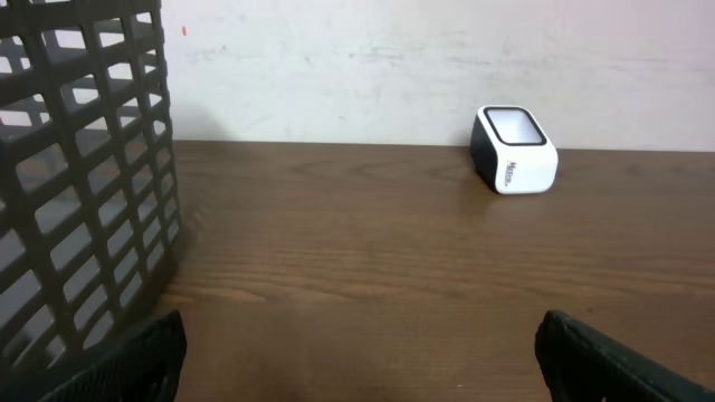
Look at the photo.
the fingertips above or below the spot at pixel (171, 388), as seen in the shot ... Above.
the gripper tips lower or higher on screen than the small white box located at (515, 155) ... Lower.
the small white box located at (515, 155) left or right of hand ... Right.
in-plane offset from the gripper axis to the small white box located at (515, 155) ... 8 in right, 3 in down.
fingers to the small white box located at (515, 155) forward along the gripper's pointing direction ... 15 in.
